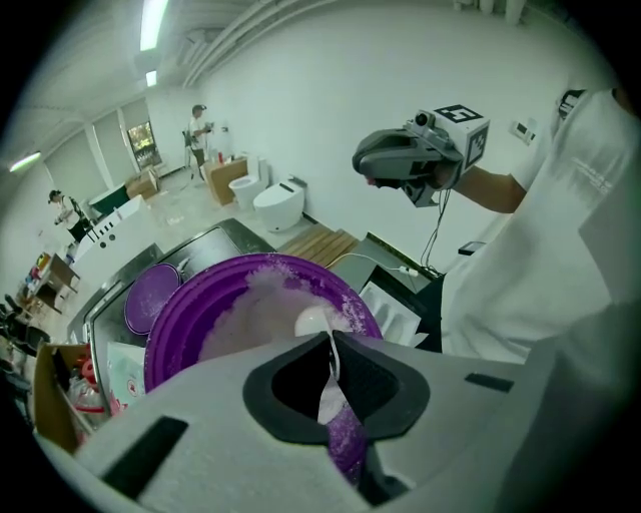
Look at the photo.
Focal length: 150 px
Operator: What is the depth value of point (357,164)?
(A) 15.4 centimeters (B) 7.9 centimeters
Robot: A
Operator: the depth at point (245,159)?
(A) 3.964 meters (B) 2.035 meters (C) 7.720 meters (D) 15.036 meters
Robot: B
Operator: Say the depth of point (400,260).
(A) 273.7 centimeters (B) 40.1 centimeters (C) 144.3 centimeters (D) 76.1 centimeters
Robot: C
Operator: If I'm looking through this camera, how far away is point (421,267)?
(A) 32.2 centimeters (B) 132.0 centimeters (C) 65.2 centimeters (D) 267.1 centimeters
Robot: B
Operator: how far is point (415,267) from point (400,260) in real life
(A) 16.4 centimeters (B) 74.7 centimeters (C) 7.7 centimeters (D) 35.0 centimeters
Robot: A
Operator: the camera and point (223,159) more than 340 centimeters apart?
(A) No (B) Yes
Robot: A
